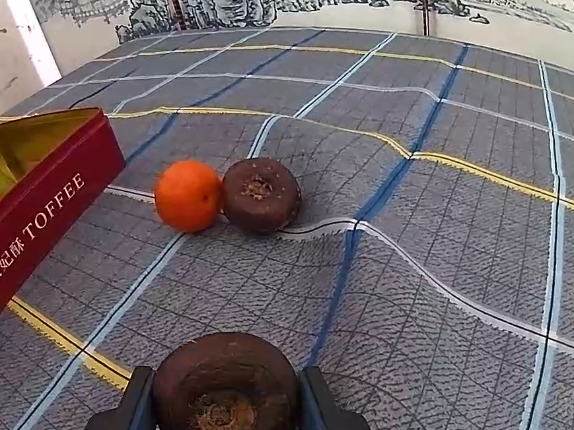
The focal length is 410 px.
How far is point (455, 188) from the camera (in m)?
0.209
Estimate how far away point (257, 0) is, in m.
0.636
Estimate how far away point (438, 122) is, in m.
0.265
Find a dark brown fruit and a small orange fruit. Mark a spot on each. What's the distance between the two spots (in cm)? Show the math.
Dark brown fruit: at (227, 390), depth ≈ 10.3 cm
Small orange fruit: at (187, 193), depth ≈ 20.4 cm
Gap across the image ≈ 7.4 cm
Depth gap = 20.4 - 10.3 = 10.1 cm
Total distance = √(gap across the image² + depth gap²) = √(7.4² + 10.1²) = 12.5 cm
